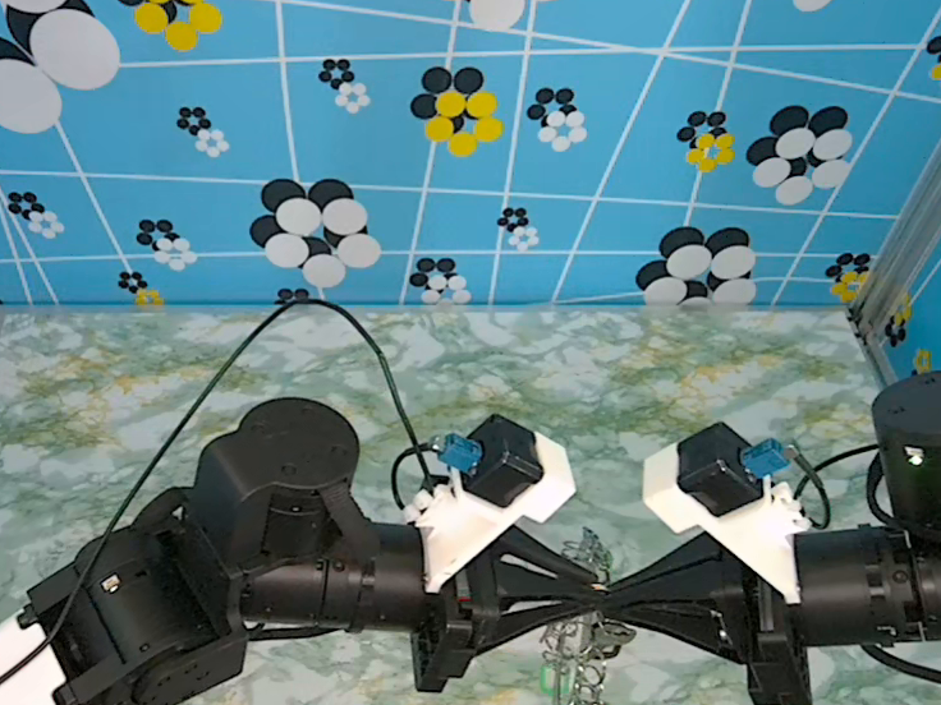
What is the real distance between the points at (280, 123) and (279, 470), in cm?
73.1
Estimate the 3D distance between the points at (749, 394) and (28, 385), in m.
0.878
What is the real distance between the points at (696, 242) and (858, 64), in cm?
26.6
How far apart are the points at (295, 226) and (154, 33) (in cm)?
29.1
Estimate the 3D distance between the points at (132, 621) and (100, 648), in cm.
1.8
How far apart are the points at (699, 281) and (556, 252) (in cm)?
19.8
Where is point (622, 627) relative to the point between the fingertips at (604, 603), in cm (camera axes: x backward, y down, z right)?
-0.9, 1.6, 1.3
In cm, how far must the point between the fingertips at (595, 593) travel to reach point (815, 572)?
11.4
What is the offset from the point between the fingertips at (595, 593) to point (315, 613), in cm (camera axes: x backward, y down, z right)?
4.8, 0.0, -15.2
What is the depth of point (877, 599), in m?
0.441
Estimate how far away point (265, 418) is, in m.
0.435
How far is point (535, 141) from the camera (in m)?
1.075
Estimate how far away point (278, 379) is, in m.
1.157
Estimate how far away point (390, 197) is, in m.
1.137
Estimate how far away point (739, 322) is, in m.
1.211
